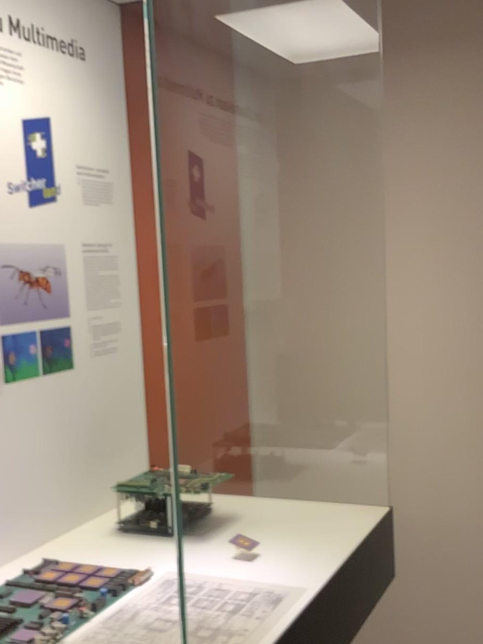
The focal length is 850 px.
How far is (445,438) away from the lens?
238 centimetres

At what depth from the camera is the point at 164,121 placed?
2161mm

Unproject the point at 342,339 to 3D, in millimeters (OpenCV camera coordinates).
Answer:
(294, 52, 2479)

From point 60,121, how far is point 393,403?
125 centimetres

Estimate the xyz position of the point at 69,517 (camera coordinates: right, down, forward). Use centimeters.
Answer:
(-35, 40, 172)

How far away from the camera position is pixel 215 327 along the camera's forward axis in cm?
240

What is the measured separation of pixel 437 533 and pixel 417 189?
0.97 meters

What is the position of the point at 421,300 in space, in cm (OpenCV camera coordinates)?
(50, -6, 238)

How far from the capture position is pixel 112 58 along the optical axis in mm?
1932

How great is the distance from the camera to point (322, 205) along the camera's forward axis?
248cm

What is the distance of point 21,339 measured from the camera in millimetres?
1345

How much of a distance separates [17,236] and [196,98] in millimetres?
857

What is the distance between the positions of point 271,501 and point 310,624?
0.53 m

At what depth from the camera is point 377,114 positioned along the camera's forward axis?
239 cm

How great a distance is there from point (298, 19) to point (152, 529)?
3.64 ft

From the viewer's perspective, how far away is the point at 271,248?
2555mm

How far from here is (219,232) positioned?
237 centimetres

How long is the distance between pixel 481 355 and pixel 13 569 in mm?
1407
